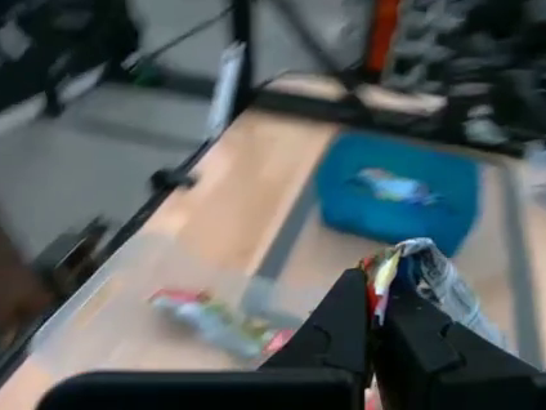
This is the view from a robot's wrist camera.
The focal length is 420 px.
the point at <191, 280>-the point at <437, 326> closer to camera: The point at <437, 326>.
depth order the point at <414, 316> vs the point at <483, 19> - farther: The point at <483, 19>.
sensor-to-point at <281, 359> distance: 6 cm.
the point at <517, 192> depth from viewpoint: 56 cm.
